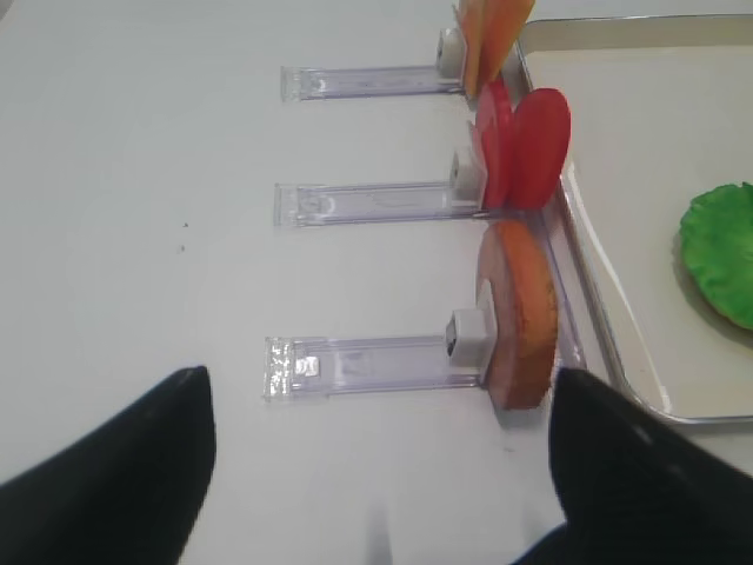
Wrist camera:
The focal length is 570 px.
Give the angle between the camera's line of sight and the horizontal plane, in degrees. 57
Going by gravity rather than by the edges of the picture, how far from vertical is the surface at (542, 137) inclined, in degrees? 37
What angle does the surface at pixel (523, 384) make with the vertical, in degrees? 12
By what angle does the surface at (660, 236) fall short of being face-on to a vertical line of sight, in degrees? 2
